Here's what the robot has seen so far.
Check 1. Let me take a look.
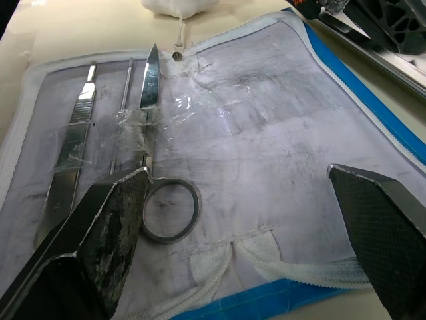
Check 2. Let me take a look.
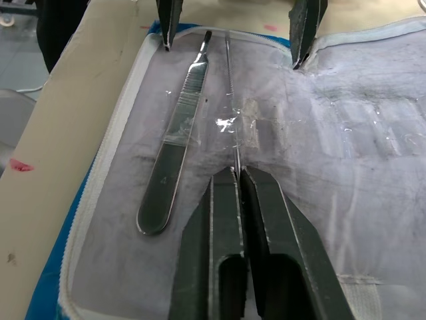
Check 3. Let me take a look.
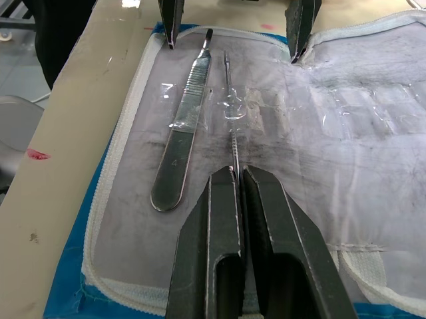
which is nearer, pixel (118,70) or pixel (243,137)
pixel (243,137)

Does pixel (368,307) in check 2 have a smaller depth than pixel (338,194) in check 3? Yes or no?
yes

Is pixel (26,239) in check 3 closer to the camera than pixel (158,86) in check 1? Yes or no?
yes

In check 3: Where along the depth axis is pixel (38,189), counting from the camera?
about 0.102 m

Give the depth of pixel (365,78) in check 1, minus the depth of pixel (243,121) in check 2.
0.022 m

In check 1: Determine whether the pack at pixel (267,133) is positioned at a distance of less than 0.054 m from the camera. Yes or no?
no

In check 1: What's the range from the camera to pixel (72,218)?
about 0.063 m

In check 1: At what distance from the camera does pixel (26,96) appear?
about 0.153 m

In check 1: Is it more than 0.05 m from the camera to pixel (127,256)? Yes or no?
yes

